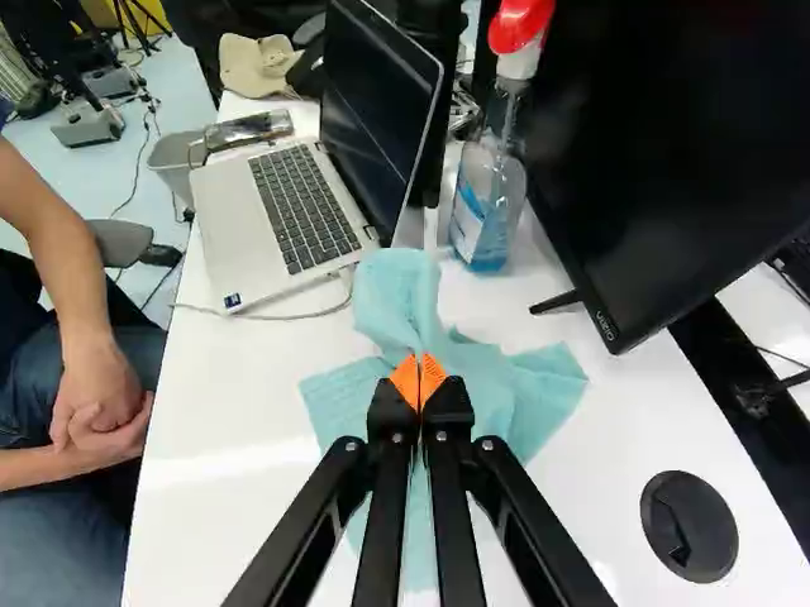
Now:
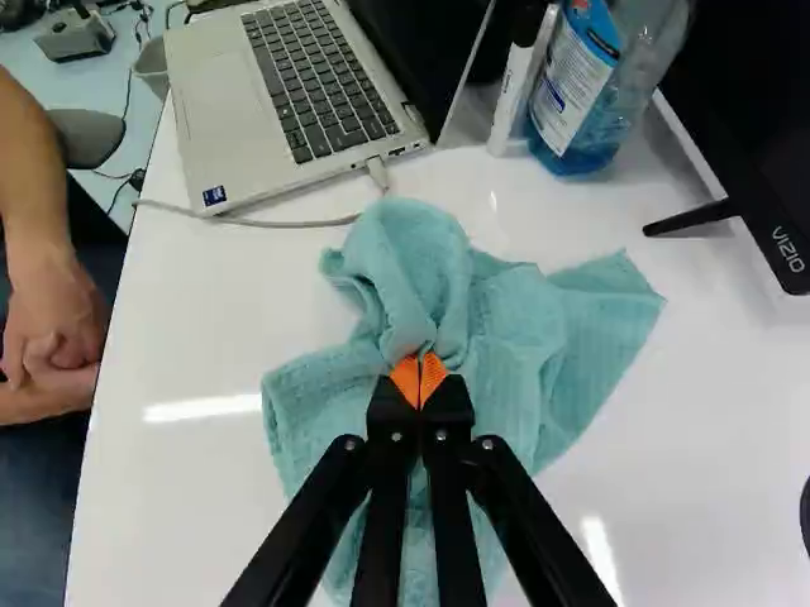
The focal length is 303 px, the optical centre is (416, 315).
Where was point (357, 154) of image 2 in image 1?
[332, 266]
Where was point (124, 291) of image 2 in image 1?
[166, 373]
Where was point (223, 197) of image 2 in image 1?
[238, 302]
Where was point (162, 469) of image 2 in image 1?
[196, 498]
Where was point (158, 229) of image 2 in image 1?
[191, 326]
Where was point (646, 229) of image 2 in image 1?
[531, 309]
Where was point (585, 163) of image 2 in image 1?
[487, 267]
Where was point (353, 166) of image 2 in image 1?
[329, 274]
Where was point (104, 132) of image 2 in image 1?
[136, 239]
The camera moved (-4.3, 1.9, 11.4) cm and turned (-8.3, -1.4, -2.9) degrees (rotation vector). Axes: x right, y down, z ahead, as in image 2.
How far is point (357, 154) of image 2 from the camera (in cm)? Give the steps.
In image 1: (332, 266)
Lens distortion: small
Corrected for the turn = (332, 266) rotated by (8.3, 1.4, 2.9) degrees = (341, 216)
Parallax in y = 216 - 154 = 62 px
Pixels from centre = 216 - 315 = -99 px
Depth = (focal length * move down - pixels from centre * move ahead) / parallax = (303 * 1.9 - (-99) * 11.4) / 62 = (575.7 - (-1128.6)) / 62 = 1704.3 / 62 = 27.5 cm
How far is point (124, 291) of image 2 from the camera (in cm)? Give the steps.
In image 1: (166, 373)
Lens distortion: small
Corrected for the turn = (166, 373) rotated by (8.3, 1.4, 2.9) degrees = (180, 316)
Parallax in x = 180 - 124 = 56 px
Pixels from centre = 180 - 416 = -236 px
Depth = (focal length * move right - pixels from centre * move ahead) / parallax = (303 * (-4.3) - (-236) * 11.4) / 56 = (-1302.9 - (-2690.4)) / 56 = 1387.5 / 56 = 24.8 cm
